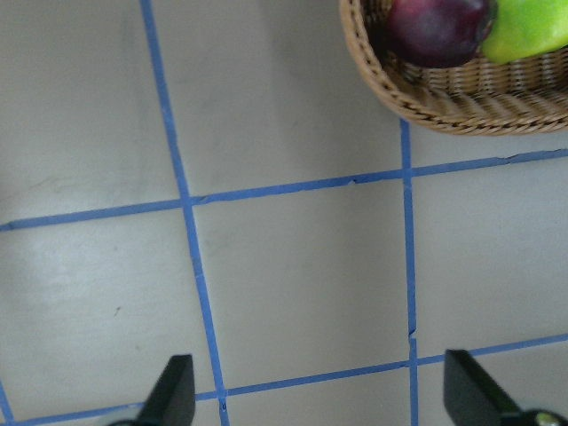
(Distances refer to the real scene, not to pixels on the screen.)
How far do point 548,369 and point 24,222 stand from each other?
0.645m

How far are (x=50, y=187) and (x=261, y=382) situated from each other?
0.318 meters

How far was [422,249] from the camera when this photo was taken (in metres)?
0.467

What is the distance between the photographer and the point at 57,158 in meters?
0.402

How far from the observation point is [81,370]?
1.532 feet

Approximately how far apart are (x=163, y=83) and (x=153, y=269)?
192 mm

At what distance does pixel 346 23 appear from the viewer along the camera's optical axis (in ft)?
1.086

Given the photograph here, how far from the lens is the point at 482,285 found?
0.487 meters

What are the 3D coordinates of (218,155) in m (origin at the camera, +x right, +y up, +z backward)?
(-0.068, 0.058, -0.417)

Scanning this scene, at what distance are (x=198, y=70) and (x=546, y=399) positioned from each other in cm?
59.6

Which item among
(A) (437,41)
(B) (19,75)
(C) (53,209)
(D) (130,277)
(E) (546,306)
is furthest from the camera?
(E) (546,306)

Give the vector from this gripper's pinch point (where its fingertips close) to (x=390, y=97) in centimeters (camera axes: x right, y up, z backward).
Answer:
(7.5, 15.4, -18.3)

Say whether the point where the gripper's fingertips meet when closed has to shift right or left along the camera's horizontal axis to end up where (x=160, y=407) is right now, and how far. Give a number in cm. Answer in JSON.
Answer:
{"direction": "left", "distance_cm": 4.6}

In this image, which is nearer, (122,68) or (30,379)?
(122,68)

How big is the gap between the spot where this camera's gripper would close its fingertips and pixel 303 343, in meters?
0.339

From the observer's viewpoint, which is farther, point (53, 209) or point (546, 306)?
point (546, 306)

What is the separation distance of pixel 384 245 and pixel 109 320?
315 millimetres

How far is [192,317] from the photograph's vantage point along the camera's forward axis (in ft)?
1.515

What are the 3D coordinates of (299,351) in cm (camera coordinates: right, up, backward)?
(1.6, -16.3, -48.7)

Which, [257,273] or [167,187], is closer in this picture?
[167,187]

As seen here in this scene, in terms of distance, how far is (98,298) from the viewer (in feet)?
1.460

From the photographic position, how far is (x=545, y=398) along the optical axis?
0.544 metres

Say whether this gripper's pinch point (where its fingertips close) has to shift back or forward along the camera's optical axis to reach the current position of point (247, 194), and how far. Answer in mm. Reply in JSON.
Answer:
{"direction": "forward", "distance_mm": 270}

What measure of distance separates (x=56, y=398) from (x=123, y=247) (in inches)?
8.09

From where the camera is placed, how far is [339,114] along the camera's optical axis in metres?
0.417

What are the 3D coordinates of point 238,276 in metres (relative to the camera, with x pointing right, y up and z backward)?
(-0.052, -0.070, -0.454)

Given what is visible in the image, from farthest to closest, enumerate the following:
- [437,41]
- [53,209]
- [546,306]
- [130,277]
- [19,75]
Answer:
[546,306]
[130,277]
[53,209]
[19,75]
[437,41]
